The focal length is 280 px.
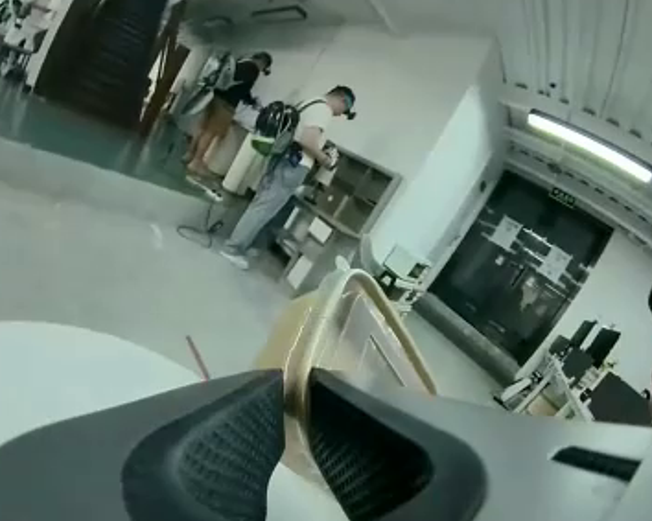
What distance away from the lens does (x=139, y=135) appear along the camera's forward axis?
121.94 inches

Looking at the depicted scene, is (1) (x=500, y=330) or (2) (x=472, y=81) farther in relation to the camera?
(1) (x=500, y=330)

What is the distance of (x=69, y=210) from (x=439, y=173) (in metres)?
3.088

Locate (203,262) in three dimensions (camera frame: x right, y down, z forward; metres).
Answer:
(-0.931, 0.023, 2.010)

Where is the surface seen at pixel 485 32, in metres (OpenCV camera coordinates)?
(1.564, -2.092, 1.991)

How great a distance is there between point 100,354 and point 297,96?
3.713m

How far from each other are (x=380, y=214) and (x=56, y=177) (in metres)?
2.485

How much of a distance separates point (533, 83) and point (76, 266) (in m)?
4.134

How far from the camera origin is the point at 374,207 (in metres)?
2.356

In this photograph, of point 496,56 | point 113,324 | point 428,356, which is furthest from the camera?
point 428,356

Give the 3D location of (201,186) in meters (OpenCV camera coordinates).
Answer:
(-1.252, -0.741, 2.590)

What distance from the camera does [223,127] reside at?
118.14 inches

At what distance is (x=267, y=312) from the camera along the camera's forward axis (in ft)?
6.478

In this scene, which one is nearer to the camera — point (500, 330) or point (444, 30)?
point (444, 30)

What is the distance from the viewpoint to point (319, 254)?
2.218 metres

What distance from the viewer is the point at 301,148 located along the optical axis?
199.8 centimetres

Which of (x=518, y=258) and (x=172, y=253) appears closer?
(x=172, y=253)

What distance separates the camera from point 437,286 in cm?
489.4

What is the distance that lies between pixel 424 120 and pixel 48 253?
292.1 cm

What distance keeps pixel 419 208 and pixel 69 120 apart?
3695 millimetres

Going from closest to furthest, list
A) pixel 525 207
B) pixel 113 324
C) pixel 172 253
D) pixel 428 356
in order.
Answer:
1. pixel 113 324
2. pixel 172 253
3. pixel 428 356
4. pixel 525 207

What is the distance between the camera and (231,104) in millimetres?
2842

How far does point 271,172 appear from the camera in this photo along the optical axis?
208.1cm
